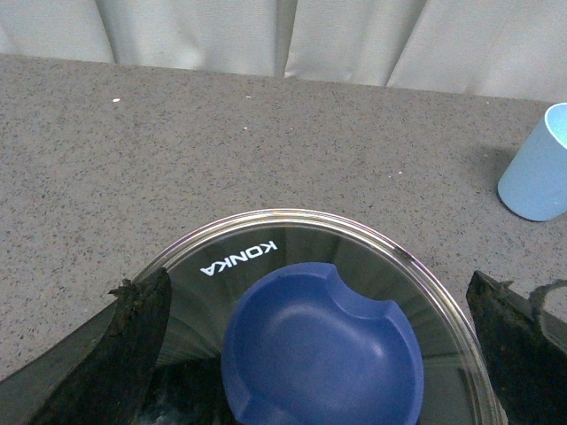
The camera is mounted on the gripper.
Operator: What's the left-right separation from the fingertips to the cup located at x=532, y=186, in inches? Digits only. Positive means left.
Robot: -8.0
Operator: Along the tool's pointing axis, how far past the tip is the cup located at x=532, y=186, in inches? Digits only.
Robot: 7.6
